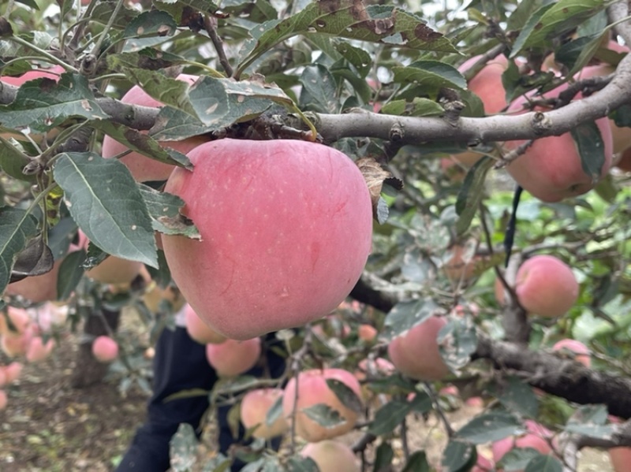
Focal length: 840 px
Give me the width of the large red apple in foreground at (x=268, y=234), please.
A: 0.148 m B: 0.091 m C: 0.056 m
Answer: B
Camera-to-leaf at (x=106, y=205) range?
A: 0.329 m B: 0.618 m C: 1.162 m
Answer: A
